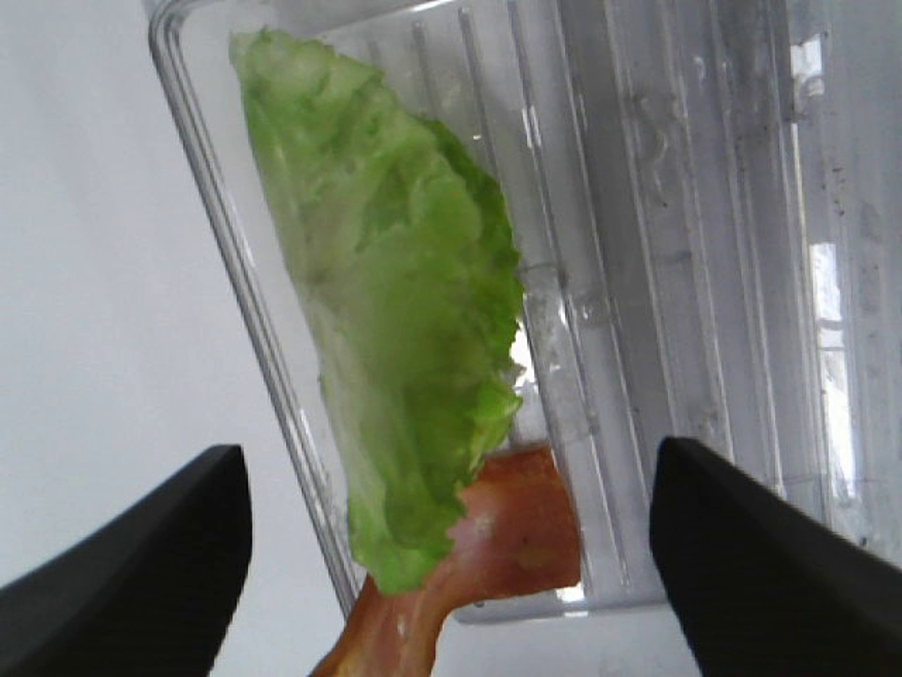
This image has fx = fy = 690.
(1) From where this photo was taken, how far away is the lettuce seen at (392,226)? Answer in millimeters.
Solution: 119
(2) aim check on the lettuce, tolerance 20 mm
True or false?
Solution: false
